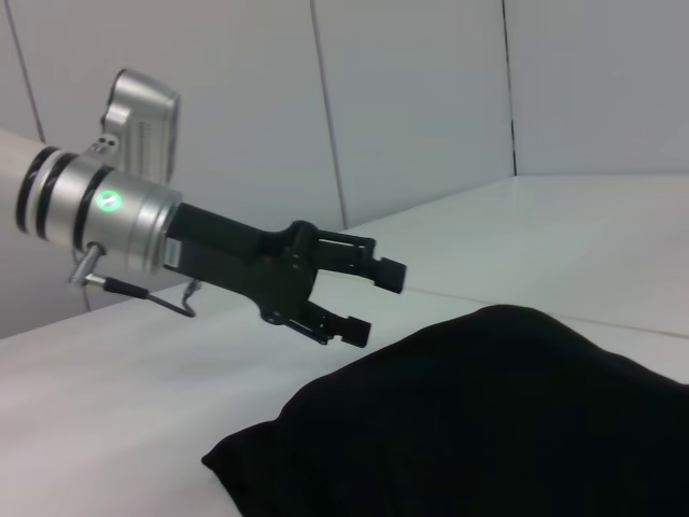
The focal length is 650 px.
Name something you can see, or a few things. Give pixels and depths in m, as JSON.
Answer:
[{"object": "cloth", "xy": [507, 421], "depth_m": 0.378}]

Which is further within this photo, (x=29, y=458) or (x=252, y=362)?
(x=252, y=362)

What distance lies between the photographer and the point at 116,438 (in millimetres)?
433

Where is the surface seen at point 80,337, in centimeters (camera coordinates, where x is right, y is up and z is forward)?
(-27.4, -7.8, 66.6)

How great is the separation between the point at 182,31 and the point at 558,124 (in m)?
0.649

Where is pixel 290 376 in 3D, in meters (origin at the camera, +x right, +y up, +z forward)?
(-0.046, -0.087, 0.488)

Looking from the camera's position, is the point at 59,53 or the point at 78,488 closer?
the point at 78,488

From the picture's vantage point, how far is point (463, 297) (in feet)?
1.977

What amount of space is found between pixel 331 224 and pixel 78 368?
1.631ft

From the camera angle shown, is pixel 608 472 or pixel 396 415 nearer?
pixel 608 472

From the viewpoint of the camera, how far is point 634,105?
3.357 ft

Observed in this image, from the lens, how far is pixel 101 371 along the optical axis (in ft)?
1.844

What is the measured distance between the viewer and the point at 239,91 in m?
0.878

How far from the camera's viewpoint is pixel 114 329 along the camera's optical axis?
0.674m

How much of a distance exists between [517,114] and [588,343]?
0.805 m

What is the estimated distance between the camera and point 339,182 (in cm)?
99.8

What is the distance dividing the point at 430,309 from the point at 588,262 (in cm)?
18.6

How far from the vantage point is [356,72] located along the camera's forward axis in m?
0.981
